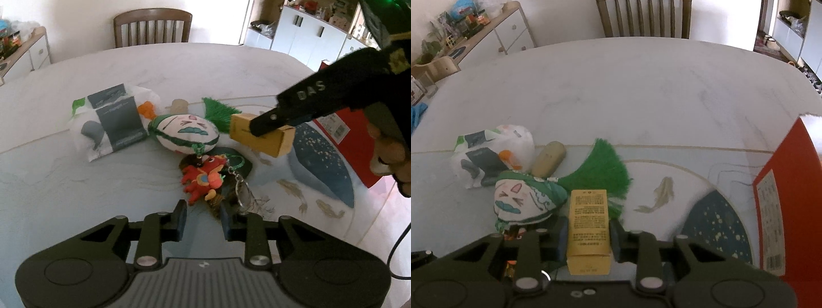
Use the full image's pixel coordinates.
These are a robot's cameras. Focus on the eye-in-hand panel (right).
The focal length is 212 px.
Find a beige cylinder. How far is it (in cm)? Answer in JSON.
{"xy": [549, 158], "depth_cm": 24.5}
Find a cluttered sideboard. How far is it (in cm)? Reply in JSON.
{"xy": [481, 33], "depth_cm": 65.6}
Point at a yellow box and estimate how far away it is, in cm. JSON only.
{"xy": [588, 221], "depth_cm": 13.8}
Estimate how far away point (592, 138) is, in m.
0.266
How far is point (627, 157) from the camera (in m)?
0.242
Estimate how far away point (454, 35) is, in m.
0.710
